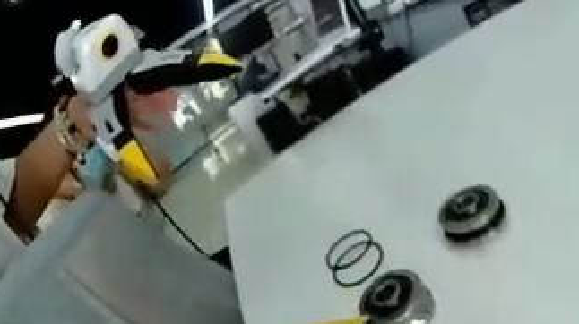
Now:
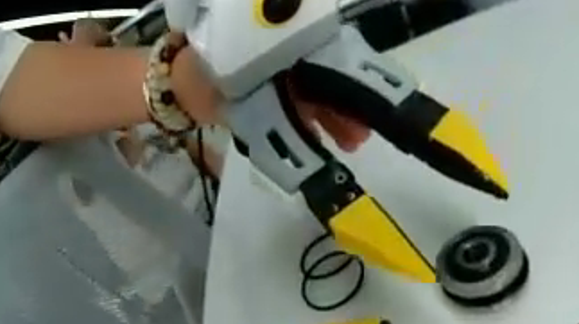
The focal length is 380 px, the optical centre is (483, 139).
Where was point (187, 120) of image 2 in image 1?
moved
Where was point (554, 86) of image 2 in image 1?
[501, 96]
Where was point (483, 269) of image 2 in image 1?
[473, 210]
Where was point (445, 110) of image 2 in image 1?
moved
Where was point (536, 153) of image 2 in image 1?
[496, 142]
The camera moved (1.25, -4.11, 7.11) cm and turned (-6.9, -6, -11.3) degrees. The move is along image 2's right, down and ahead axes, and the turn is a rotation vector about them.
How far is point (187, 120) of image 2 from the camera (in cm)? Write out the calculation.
Same point in image 1: it moved, so can't triangulate
Depth by eye ~ 19.7 cm
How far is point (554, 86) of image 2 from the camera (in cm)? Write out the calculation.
Same point in image 1: (501, 96)
Lens distortion: small
Corrected for the turn = (501, 96) rotated by (6.9, 6, 11.3) degrees = (555, 57)
Parallax in y = 57 - 86 = -29 px
Pixels from centre = 57 - 139 = -82 px
Depth = (focal length * move down - pixels from centre * move ahead) / parallax = (380 * (-4.11) - (-82) * 7.11) / (-29) = (-1561.8 - (-583.02)) / (-29) = -978.78 / (-29) = 33.8 cm
